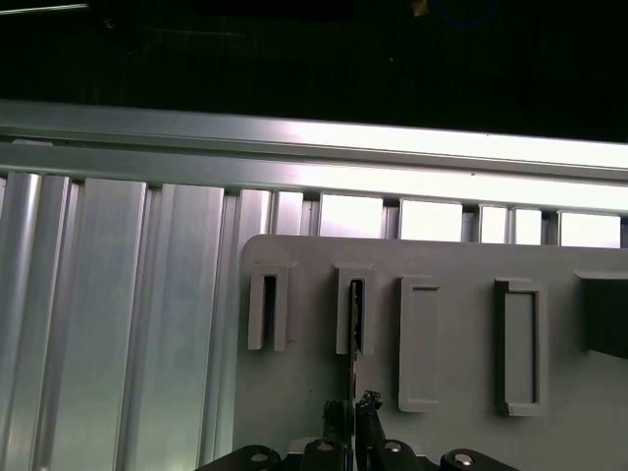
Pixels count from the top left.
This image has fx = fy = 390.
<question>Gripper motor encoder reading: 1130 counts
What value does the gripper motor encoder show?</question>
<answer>The gripper motor encoder shows 1130 counts.</answer>
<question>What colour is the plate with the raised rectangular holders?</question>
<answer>Grey</answer>
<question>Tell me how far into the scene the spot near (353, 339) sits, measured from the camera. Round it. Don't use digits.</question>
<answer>Sixteen centimetres.</answer>
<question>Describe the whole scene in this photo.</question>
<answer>A flat plate with a row of raised rectangular slots and frames lies on a ridged, shiny metal surface. Dark gripper fingers reach in from the bottom edge towards one of the slots. The area beyond the metal surface is almost black.</answer>
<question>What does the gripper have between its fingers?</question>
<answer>It has a thin, flat object seen edge-on between its fingers.</answer>
